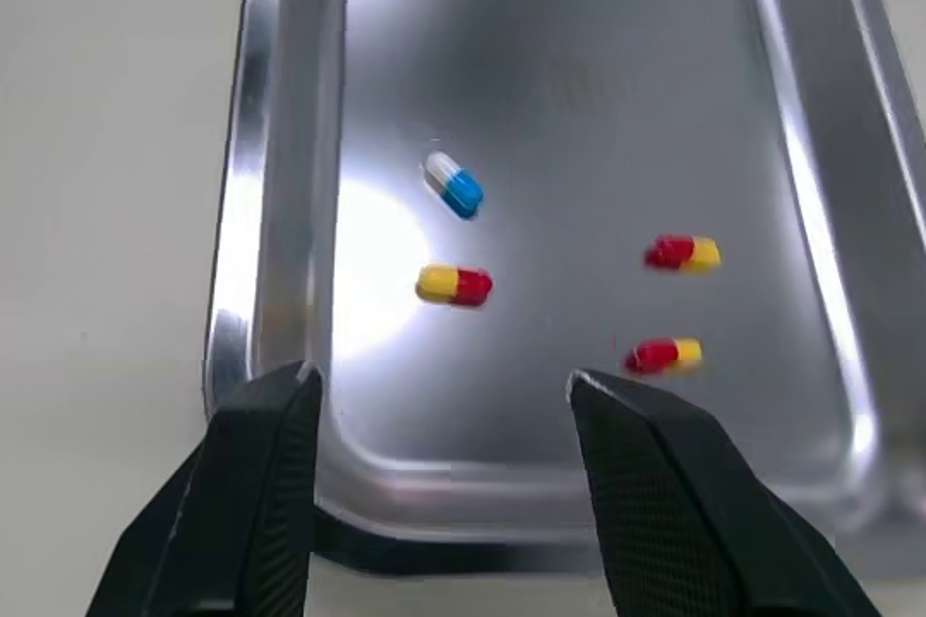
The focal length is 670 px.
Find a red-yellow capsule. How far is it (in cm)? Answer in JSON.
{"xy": [667, 353], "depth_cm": 19.0}
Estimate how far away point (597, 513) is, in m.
0.094
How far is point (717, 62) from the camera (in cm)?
23.6
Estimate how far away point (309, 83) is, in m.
0.199
